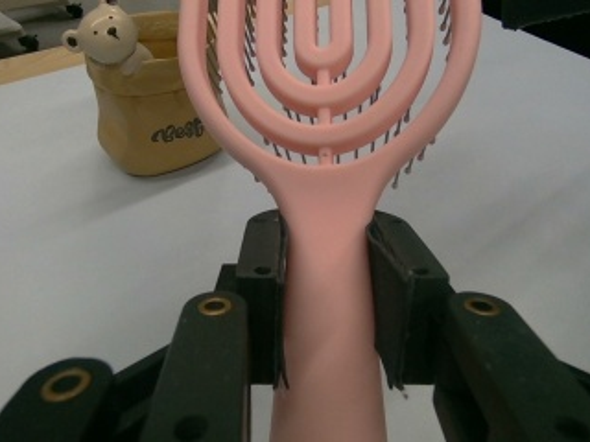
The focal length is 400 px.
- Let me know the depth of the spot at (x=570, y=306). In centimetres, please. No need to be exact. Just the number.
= 21
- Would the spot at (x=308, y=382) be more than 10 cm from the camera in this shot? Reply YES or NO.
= NO.
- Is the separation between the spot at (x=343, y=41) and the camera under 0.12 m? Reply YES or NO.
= YES.
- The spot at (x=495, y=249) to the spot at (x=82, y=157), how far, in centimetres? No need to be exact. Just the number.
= 27
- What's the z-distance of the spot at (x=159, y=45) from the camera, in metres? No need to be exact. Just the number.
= 0.26
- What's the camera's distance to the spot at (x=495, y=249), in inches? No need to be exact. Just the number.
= 9
